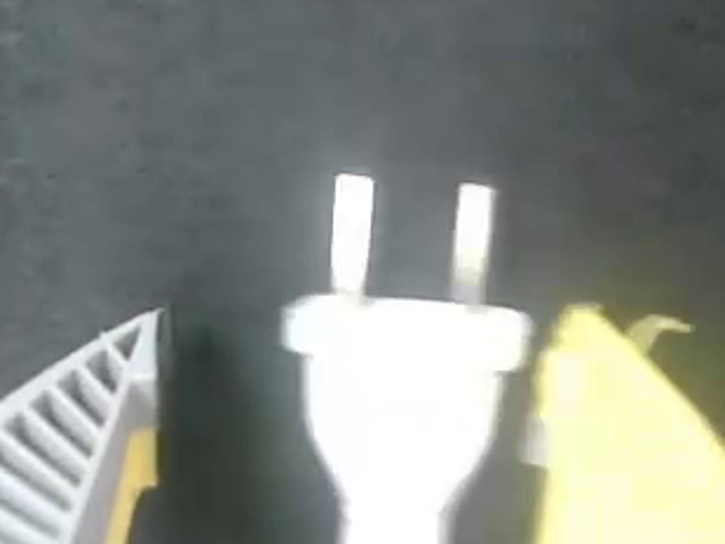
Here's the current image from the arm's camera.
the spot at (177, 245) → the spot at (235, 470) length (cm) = 2.5
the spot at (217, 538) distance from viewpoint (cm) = 11.4
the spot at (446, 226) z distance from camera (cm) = 11.5
